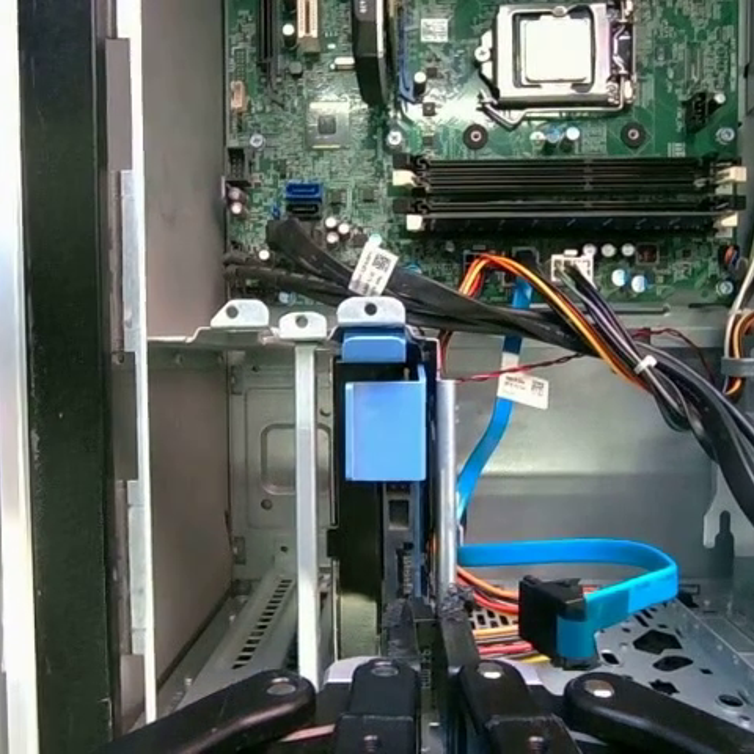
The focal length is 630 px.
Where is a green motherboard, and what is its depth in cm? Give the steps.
Position in the image: (300, 118)
Opposite edges: (231, 152), (737, 152)
Size in the image = 737 - 231 = 506 px
True size ≈ 23.9 cm
Depth = focal length · true size / size in the image = 630 · 23.9 / 506 = 29.8 cm
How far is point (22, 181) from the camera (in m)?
0.145
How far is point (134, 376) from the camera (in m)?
0.153
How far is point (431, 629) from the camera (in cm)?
15.0
